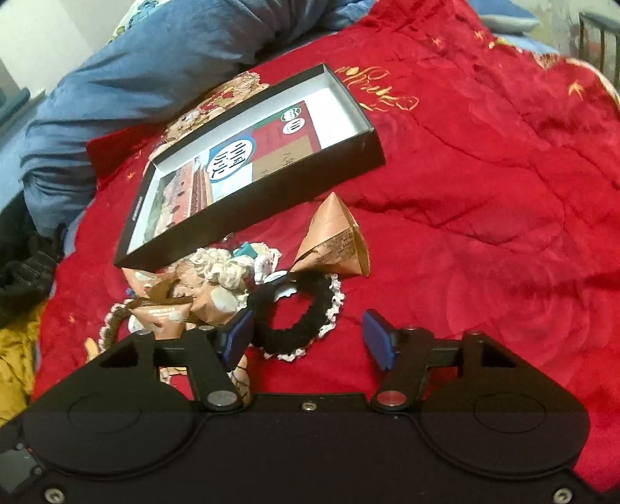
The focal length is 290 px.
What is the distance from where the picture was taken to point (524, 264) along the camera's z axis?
0.145 m

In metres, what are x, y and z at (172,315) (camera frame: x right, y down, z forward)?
(-0.115, 0.060, 0.221)

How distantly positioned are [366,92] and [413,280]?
27.0 cm

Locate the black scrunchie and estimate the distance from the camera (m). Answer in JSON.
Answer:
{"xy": [298, 314], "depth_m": 0.199}

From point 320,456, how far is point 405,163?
23.6 centimetres

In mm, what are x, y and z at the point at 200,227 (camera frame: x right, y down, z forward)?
(-104, -17, 265)

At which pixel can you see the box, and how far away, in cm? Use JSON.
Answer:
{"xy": [252, 167], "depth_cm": 32.7}

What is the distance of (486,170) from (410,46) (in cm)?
33.0

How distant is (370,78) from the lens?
34.8 centimetres

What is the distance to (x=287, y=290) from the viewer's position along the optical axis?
0.206 m

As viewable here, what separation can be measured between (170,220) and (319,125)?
0.223 m

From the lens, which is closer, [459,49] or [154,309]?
[154,309]

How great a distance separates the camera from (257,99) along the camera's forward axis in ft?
1.243

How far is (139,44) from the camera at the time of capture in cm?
45.0

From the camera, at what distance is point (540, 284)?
0.131m

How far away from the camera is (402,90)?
0.996ft

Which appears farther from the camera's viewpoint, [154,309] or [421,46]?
[421,46]

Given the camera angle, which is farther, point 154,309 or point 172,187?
point 172,187

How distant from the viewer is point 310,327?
0.179 m
